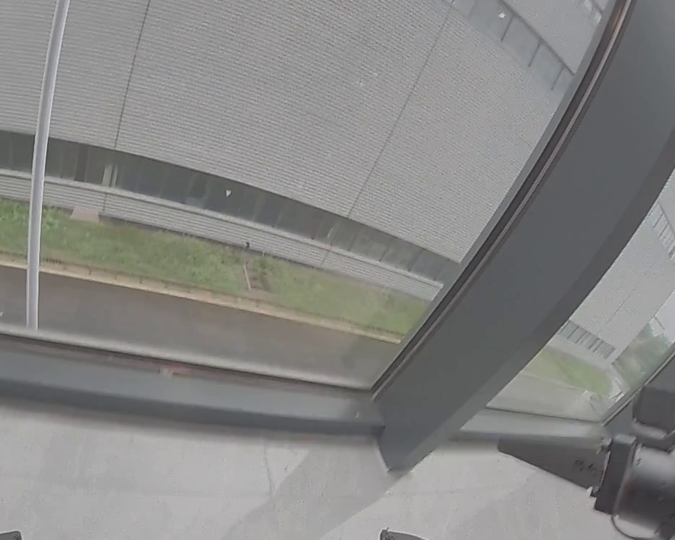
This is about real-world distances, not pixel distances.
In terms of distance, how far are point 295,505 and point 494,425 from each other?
684 mm

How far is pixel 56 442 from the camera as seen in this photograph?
1.200ft

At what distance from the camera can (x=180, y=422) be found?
0.514m

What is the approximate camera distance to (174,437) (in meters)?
0.487

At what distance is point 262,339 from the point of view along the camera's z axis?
23.98 inches

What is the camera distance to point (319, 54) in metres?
0.426

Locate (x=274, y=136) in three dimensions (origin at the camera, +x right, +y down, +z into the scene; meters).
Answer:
(-0.069, -0.163, 0.454)

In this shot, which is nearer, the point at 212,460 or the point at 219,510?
the point at 219,510

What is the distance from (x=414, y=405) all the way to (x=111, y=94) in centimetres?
67.7

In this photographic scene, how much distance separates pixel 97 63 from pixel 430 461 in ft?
2.961

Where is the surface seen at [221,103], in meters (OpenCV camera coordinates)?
(-0.120, -0.195, 0.409)

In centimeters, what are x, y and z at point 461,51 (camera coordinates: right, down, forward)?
(17.4, -28.3, 48.7)

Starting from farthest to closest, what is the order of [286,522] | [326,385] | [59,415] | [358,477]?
[326,385] → [358,477] → [286,522] → [59,415]

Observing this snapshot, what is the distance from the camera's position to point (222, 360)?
596 mm

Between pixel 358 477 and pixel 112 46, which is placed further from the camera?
pixel 358 477

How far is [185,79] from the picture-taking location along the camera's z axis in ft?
1.244

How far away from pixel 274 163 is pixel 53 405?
461 mm

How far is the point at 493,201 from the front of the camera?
0.638 m

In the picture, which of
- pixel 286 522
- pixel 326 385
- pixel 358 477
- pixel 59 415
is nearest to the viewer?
pixel 59 415

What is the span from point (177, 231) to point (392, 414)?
528 millimetres

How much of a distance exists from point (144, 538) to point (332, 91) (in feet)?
1.960

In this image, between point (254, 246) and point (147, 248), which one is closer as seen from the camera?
point (147, 248)

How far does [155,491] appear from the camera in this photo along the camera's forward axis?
399 millimetres
